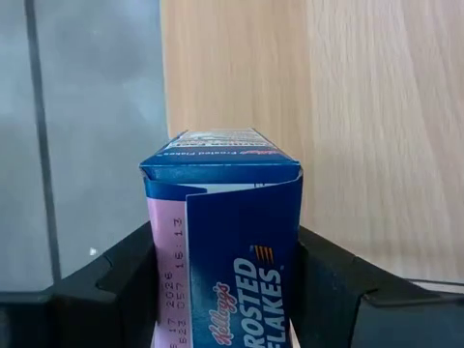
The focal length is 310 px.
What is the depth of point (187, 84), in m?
0.235
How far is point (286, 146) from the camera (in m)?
0.210
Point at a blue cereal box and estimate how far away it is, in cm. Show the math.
Pixel: (223, 180)
Opposite edges: (154, 238), (296, 238)
Apparent span = 296 − 154 = 142 px
Physical span ≈ 3.4 cm
Distance = focal length × physical span / apparent span = 310 × 3.4 / 142 = 7.4 cm
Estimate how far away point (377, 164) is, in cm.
18.9
